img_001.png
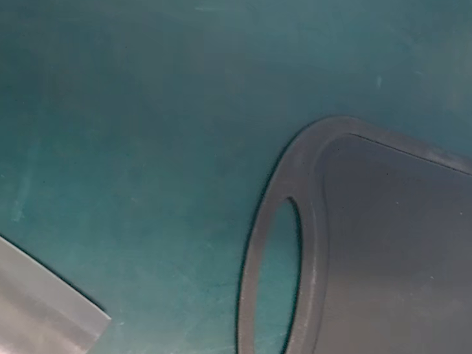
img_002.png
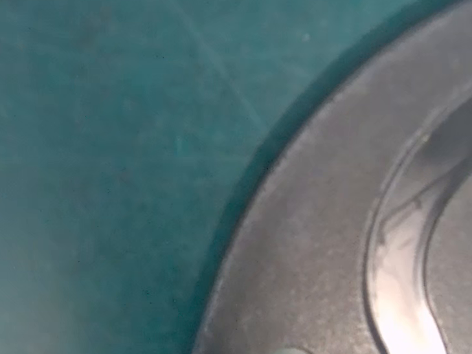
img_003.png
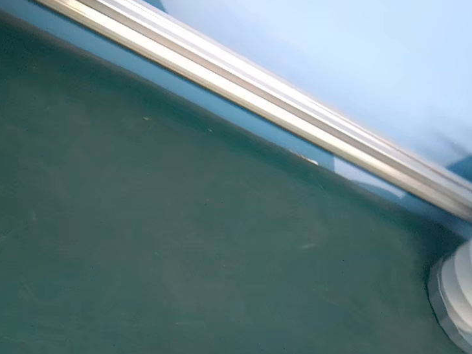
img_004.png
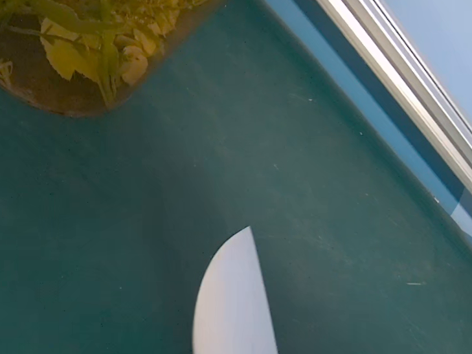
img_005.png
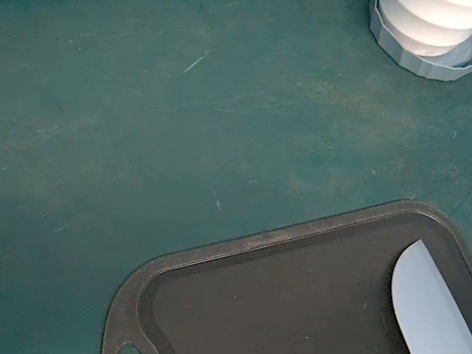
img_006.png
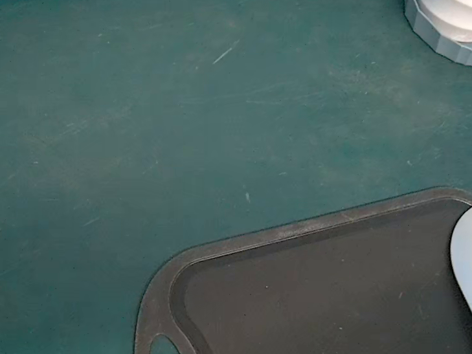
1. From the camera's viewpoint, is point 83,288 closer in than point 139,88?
Yes.
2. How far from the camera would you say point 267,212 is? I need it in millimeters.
Approx. 338 mm.
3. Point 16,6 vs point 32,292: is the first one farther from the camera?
Yes.
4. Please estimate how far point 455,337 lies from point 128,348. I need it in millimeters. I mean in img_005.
Approx. 242 mm.
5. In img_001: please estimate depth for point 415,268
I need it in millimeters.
Approx. 299 mm.
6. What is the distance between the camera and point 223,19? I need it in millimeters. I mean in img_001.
Approx. 234 mm.
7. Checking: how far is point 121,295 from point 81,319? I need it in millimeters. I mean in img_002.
Approx. 9 mm.
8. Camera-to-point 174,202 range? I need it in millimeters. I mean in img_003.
Approx. 420 mm.
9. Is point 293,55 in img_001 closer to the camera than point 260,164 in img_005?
Yes.
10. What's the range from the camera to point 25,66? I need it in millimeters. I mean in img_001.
Approx. 186 mm.
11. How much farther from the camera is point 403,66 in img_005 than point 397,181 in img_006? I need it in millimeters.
79 mm.
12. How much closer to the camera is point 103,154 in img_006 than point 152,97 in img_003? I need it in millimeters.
134 mm.
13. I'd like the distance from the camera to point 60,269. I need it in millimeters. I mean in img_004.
Approx. 258 mm.
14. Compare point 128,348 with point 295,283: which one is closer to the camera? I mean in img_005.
Point 128,348.
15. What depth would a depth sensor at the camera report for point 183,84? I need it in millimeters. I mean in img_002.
Approx. 64 mm.
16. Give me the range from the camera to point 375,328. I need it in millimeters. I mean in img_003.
Approx. 478 mm.
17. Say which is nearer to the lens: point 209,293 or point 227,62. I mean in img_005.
Point 209,293.
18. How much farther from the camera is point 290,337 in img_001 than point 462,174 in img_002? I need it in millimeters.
179 mm.
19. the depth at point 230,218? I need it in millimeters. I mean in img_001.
Approx. 232 mm.
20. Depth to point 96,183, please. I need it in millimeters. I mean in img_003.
Approx. 386 mm.
